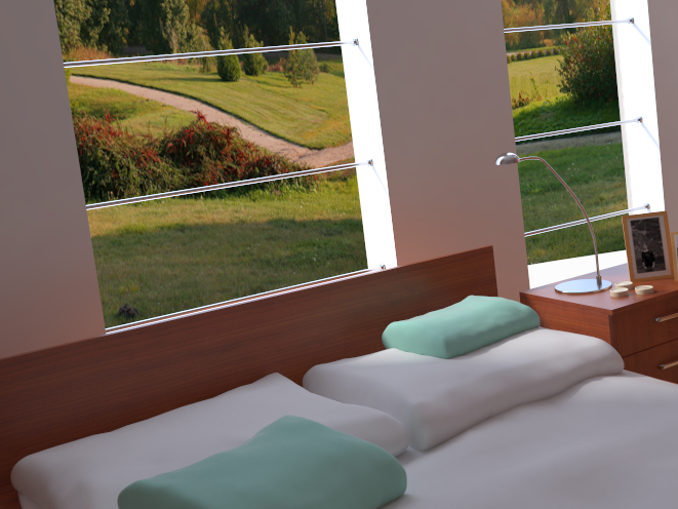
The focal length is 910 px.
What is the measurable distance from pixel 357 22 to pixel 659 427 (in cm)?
152

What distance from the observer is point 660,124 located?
331 cm

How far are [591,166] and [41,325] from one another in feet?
12.1

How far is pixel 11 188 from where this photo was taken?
90.1 inches

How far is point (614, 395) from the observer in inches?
79.0

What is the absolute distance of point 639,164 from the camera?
3.42 metres

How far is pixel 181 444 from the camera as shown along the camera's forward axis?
1.89 m

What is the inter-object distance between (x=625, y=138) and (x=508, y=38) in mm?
1767

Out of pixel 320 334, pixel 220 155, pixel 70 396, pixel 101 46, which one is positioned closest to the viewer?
pixel 70 396

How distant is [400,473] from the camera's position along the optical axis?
1.68 m

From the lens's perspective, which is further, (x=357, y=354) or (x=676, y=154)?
(x=676, y=154)

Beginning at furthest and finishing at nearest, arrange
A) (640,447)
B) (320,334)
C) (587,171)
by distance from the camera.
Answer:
(587,171) > (320,334) > (640,447)

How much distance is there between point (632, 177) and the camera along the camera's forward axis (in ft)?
11.4

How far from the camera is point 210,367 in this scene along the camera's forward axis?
2.30 m

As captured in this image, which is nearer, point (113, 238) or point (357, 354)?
point (357, 354)

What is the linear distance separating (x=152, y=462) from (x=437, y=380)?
630mm

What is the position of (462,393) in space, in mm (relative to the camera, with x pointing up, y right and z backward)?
(-301, 268, -1980)

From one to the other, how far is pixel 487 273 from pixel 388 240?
346 millimetres

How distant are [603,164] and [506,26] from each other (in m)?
1.00

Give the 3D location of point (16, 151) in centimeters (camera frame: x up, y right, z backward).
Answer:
(25, -79, -228)

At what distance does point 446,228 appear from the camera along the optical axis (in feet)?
9.50

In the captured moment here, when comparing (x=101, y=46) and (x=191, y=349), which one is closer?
(x=191, y=349)

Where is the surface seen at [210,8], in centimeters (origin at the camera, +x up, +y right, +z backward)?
(124, -65, -460)
